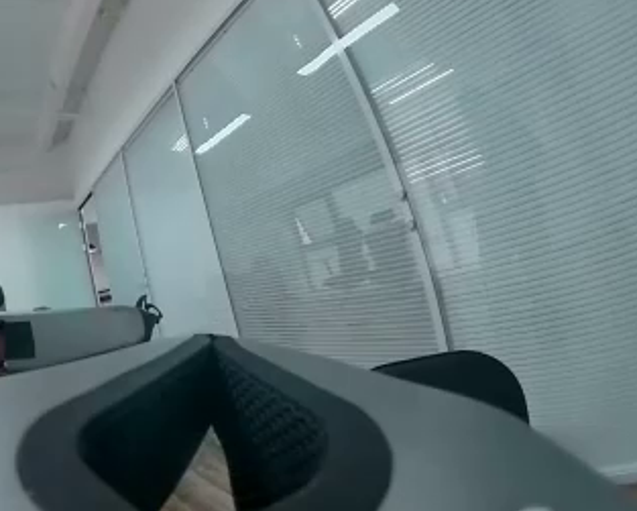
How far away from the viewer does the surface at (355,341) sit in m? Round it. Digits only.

1.4

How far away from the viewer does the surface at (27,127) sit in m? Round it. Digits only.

2.7

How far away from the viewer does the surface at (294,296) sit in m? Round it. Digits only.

1.6

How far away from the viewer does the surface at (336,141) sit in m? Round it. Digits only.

1.2

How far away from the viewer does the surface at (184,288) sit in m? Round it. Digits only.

2.2

